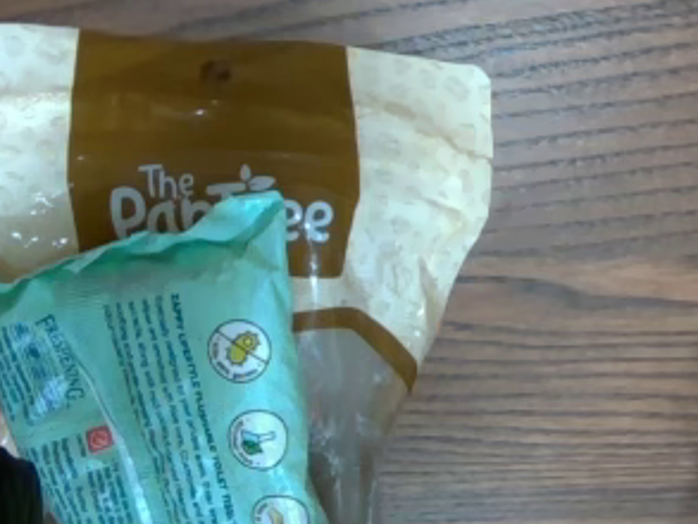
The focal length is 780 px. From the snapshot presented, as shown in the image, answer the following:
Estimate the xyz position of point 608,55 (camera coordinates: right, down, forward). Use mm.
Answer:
(77, -61, 222)

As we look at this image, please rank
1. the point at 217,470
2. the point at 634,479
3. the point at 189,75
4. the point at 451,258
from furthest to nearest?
the point at 634,479 > the point at 451,258 > the point at 189,75 > the point at 217,470

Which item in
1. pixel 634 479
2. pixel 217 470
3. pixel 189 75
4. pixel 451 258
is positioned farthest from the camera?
pixel 634 479

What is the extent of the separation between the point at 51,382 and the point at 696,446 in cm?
18.9

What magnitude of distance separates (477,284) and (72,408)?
117mm

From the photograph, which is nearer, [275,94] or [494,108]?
[275,94]

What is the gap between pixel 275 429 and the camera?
0.529 ft

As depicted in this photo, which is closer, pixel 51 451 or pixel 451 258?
pixel 51 451

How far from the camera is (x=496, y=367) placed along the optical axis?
235 millimetres

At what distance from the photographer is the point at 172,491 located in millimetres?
171

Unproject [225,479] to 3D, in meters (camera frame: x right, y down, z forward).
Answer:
(-0.025, 0.045, 0.166)

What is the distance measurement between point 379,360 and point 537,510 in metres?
0.080

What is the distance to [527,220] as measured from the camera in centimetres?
22.9

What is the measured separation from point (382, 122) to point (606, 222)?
7.8 centimetres

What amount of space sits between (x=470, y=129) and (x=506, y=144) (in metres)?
0.014

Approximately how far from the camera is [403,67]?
0.214m

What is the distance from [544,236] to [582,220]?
1.3 centimetres

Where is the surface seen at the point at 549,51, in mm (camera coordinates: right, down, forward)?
(59, -62, 222)

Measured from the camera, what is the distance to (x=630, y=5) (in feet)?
0.722

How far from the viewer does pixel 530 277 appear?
0.231 meters

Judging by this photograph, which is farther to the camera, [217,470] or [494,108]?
[494,108]

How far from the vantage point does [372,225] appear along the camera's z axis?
0.197m

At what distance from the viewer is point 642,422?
23.9 cm
